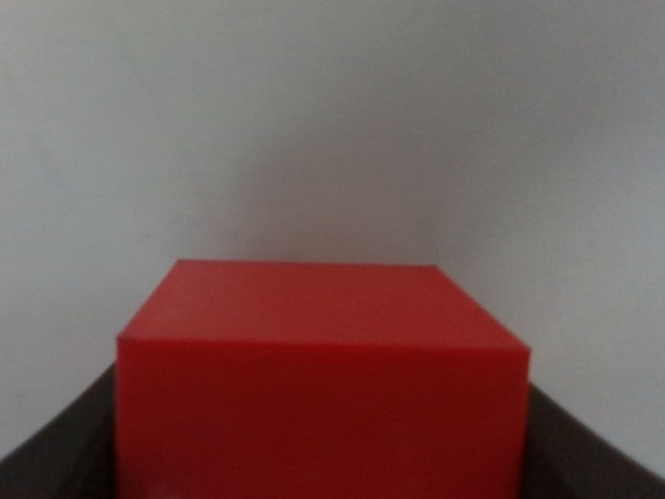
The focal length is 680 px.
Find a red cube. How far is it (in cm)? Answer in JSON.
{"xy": [321, 387], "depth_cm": 9.1}
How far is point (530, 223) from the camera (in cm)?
14.8
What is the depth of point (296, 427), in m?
0.092
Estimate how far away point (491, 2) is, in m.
0.140
